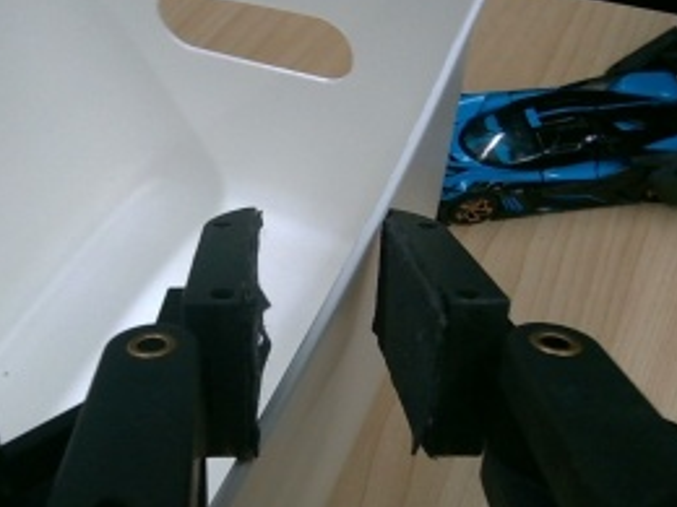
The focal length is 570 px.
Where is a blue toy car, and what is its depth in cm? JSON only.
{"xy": [548, 144], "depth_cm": 26.4}
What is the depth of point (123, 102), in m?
0.25
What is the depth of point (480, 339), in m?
0.08
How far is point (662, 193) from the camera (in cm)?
25.2
